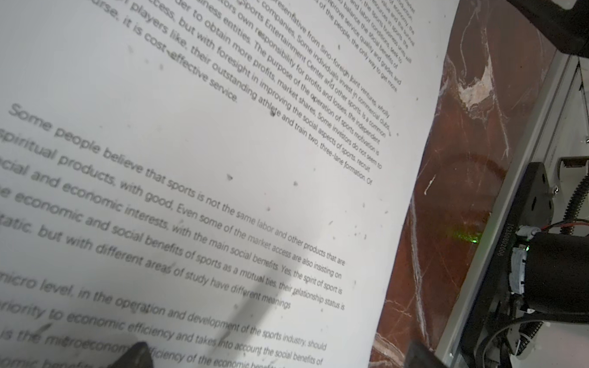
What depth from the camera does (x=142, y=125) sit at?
0.093 metres

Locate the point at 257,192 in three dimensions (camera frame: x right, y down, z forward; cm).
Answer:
(-1.6, 0.3, 12.0)

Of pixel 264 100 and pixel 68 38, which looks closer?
pixel 68 38

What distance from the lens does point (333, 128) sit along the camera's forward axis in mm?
146

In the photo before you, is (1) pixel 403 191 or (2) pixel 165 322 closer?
(2) pixel 165 322

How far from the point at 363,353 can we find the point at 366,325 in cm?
1.4

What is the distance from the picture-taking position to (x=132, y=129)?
9.2 cm

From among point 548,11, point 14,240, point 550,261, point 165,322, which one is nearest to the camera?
point 14,240

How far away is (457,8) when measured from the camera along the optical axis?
0.219 m

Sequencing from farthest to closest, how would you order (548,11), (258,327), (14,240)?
(548,11), (258,327), (14,240)

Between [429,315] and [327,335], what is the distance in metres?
0.095

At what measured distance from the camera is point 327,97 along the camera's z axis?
143 mm

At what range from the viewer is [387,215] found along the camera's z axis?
17.3 cm

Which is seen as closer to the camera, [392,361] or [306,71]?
[306,71]

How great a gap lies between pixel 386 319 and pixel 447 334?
75 mm

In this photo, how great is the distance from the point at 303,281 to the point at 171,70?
98 millimetres

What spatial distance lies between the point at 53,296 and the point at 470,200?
0.259 m

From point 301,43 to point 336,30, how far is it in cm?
2.5

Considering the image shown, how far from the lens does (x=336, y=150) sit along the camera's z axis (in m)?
0.148

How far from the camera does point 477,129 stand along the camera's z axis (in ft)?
0.800

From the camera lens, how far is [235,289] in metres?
0.114

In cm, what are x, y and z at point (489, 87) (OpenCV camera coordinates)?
(16.0, -7.4, 25.5)

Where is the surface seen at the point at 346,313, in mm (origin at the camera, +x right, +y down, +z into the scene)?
(26, 63, 153)
